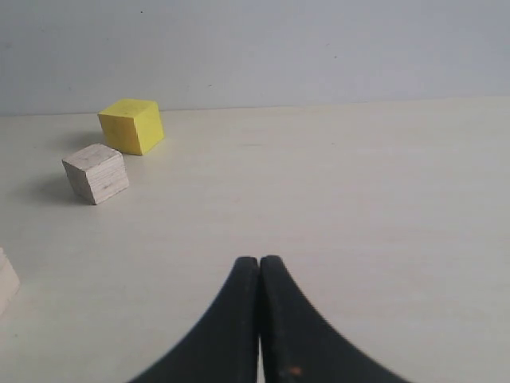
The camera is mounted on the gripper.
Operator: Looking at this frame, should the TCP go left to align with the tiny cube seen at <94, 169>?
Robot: Yes.
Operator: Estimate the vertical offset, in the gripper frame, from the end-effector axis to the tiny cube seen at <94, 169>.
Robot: Down: 7.9 cm.
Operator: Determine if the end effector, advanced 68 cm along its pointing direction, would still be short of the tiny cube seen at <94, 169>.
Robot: No.
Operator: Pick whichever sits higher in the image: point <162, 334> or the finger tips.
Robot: The finger tips.
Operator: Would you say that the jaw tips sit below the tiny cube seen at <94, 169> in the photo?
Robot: Yes.
